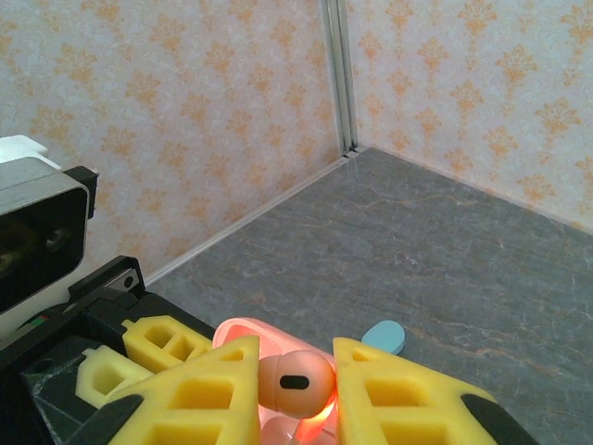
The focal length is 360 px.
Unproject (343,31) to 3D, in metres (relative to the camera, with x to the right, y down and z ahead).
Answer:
(0.088, -0.384, 0.738)

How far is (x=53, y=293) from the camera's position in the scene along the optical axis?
0.514ft

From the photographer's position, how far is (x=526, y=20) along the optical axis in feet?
1.589

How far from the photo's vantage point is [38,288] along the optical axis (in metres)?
0.128

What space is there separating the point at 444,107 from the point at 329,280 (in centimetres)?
37.8

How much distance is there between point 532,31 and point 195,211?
2.072ft

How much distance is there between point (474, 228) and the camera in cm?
59.5

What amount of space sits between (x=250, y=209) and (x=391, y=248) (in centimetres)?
35.5

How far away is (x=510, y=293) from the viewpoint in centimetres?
49.4

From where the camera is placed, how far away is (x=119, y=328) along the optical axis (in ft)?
0.475

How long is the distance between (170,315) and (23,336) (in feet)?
0.172

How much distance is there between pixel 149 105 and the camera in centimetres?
59.6

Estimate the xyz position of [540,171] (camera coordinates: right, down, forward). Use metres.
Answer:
(0.381, -0.077, 0.569)

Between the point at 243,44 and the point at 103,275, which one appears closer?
the point at 103,275

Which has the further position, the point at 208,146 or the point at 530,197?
the point at 208,146

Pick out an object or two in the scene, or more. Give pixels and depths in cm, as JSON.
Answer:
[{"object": "light blue pebble-shaped case", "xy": [383, 336], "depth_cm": 45.4}, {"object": "salmon-red earbud", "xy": [295, 380], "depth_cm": 8.3}]

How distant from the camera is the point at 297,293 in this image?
562 millimetres
